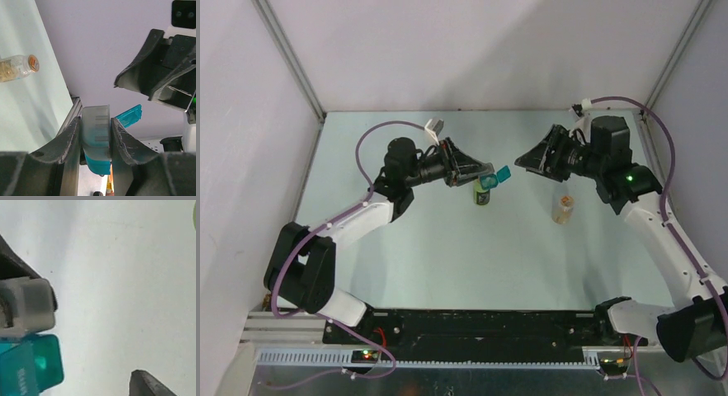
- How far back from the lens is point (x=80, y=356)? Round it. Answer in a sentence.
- Point (x=80, y=356) lies at roughly 58 cm from the camera.
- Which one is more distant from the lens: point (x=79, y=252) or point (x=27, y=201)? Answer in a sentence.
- Between point (x=79, y=252) and point (x=27, y=201), the more distant from the lens is point (x=27, y=201).
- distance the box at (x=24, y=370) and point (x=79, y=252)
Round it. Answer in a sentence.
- distance from the box at (x=24, y=370) to point (x=79, y=252) is roughly 41 cm
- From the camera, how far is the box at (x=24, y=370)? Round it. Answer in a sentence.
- The distance from the camera to the box at (x=24, y=370) is 20 cm.
